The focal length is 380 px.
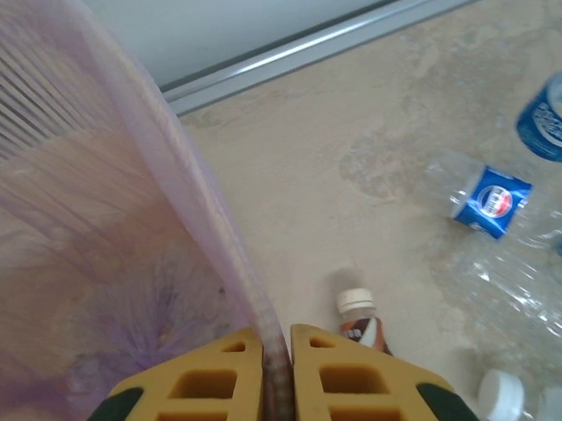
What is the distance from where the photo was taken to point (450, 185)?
33.7 centimetres

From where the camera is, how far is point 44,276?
30.0 cm

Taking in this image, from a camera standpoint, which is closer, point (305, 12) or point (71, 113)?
point (71, 113)

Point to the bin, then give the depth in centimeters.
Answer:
(210, 207), 9.1 centimeters

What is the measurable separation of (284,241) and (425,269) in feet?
0.466

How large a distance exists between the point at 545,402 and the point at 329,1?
19.74 inches

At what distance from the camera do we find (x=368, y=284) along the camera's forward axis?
0.370m

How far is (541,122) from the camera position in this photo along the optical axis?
11.32 inches

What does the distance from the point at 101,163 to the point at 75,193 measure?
0.037 m

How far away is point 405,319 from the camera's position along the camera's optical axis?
0.356m

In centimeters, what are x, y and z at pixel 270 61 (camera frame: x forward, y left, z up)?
(47.7, 1.3, 19.1)

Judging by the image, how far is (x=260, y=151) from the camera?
42.9cm

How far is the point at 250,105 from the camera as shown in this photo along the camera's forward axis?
449mm

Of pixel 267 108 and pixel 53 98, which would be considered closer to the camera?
pixel 53 98

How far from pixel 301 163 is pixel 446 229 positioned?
164mm

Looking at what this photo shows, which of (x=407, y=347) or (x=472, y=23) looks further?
(x=472, y=23)

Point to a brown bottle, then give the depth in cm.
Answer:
[362,323], 32.6 cm

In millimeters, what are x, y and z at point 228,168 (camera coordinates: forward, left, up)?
(428, 60, 48)

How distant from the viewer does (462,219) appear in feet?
1.127
